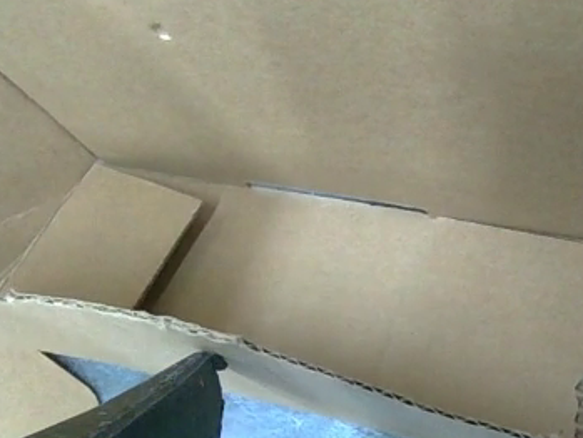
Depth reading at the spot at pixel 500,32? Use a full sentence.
The photo places the spot at pixel 500,32 at a depth of 0.128 m.

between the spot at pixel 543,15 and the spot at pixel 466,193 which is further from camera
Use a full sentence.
Comparing the spot at pixel 543,15 with the spot at pixel 466,193, the object at greater depth is the spot at pixel 466,193.

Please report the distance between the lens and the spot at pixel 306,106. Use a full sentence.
The spot at pixel 306,106 has a depth from the camera of 0.179 m.

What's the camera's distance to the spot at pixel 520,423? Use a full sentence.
In this image, the depth of the spot at pixel 520,423 is roughly 0.168 m.

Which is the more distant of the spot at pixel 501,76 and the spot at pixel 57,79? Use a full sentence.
Of the spot at pixel 501,76 and the spot at pixel 57,79, the camera is farther from the spot at pixel 57,79.

